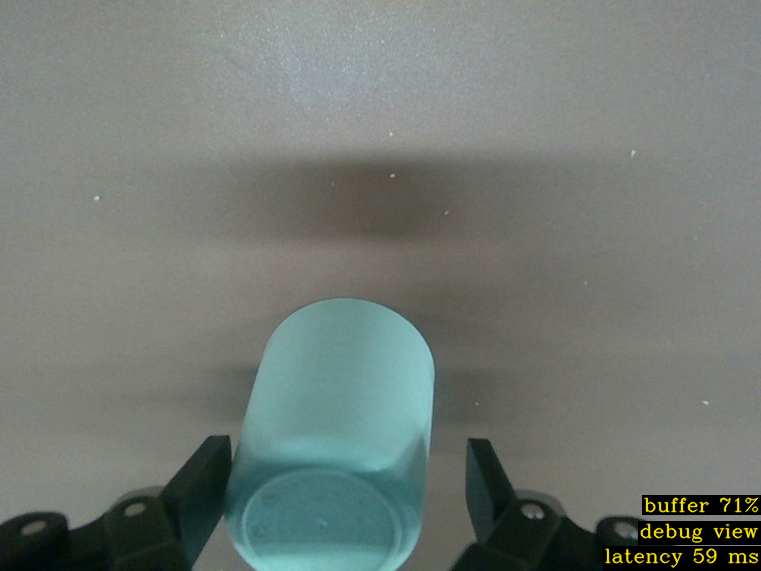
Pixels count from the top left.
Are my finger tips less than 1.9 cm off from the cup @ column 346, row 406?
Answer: No
